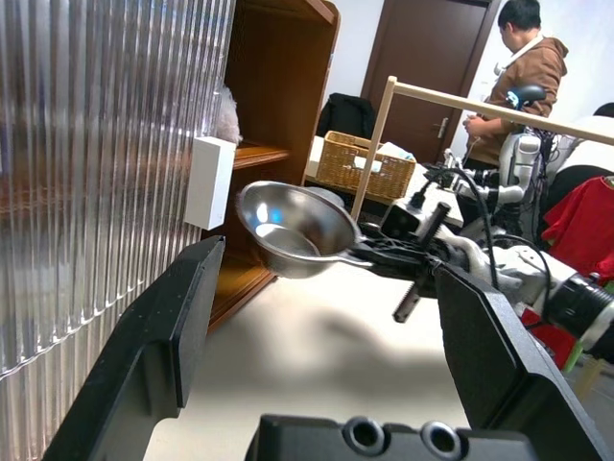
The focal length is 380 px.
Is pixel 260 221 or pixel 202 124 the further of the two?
pixel 260 221

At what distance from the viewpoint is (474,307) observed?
0.289ft

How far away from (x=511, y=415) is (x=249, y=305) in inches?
14.63

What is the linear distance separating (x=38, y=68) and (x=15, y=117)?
0.81 inches

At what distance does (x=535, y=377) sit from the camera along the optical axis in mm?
70

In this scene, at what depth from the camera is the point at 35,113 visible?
0.15 m

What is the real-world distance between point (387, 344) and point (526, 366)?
14.25 inches

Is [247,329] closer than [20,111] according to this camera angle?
No

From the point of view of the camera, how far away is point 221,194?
260 millimetres

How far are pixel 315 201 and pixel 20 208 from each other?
0.942 ft

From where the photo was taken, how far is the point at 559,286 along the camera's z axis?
0.36 m

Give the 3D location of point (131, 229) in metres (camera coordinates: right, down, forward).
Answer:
(-0.100, -0.001, 0.216)

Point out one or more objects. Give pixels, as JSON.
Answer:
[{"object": "person", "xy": [523, 67]}]

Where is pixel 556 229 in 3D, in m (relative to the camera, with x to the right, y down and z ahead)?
(0.754, -0.007, 1.125)

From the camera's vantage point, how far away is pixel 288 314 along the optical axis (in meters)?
0.43

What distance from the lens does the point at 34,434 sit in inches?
7.58

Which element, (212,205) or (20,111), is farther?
(212,205)

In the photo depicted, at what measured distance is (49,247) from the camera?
170 millimetres
